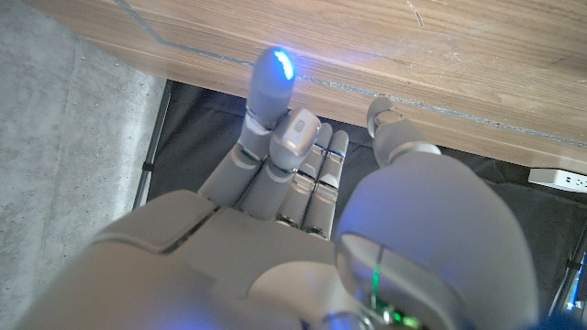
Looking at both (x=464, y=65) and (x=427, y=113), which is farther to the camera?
(x=427, y=113)

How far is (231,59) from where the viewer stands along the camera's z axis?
0.383 m

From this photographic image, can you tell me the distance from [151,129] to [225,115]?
0.242 metres

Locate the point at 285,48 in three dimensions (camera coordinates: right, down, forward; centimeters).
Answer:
(-1.7, -17.1, 30.3)

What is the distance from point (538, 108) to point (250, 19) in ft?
1.453

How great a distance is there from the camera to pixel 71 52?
0.434 meters

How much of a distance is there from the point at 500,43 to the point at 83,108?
2.519 ft

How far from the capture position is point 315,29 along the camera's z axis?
0.248m

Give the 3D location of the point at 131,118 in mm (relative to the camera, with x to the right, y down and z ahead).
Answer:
(-513, -153, 630)

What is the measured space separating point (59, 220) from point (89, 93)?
0.950 ft

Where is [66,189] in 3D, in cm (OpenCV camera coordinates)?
(-55.3, 3.8, 48.7)

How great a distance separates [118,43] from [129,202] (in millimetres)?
452

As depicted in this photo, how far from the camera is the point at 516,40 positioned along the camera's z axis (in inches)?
7.81

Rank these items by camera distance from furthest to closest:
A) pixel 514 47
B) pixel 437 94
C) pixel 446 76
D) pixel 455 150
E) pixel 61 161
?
pixel 455 150 → pixel 61 161 → pixel 437 94 → pixel 446 76 → pixel 514 47

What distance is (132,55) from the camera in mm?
485

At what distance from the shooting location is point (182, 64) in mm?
471

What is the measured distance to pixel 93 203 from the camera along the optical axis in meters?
0.566

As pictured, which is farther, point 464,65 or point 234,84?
point 234,84

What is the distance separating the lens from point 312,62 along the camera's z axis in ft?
1.080

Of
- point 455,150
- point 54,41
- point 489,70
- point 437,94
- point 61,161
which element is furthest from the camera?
point 455,150

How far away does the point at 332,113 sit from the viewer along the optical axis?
1.919ft

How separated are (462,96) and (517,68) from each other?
94 millimetres
